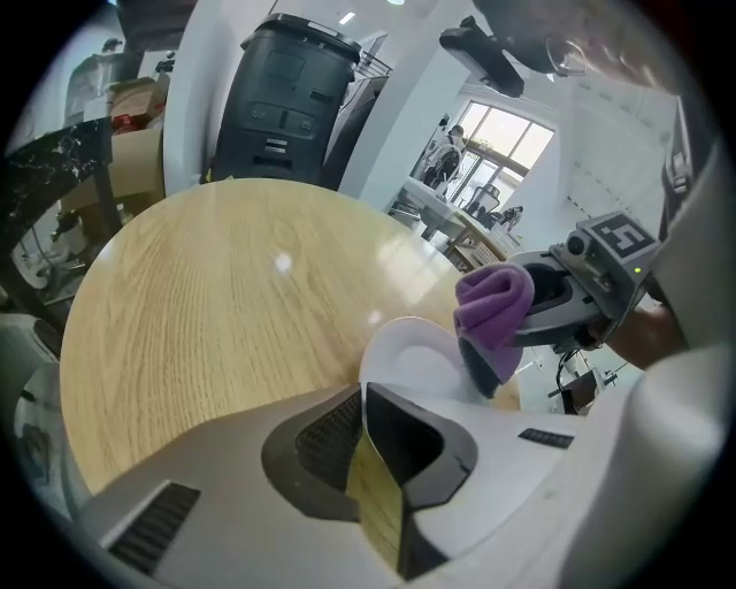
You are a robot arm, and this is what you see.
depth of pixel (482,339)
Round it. 4 inches
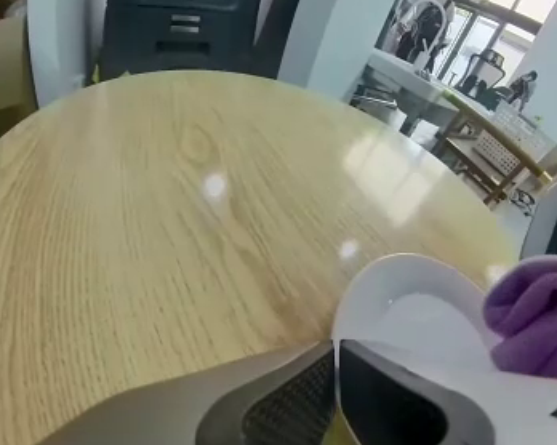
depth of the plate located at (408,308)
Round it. 5 inches
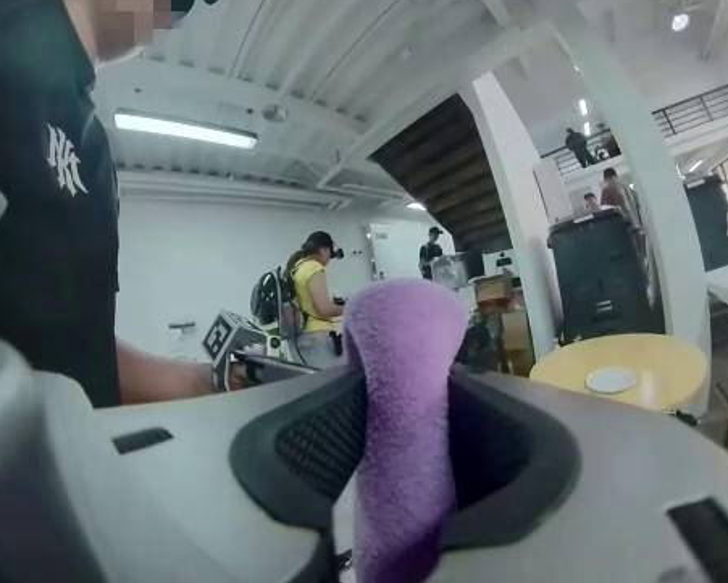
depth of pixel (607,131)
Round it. 119 inches
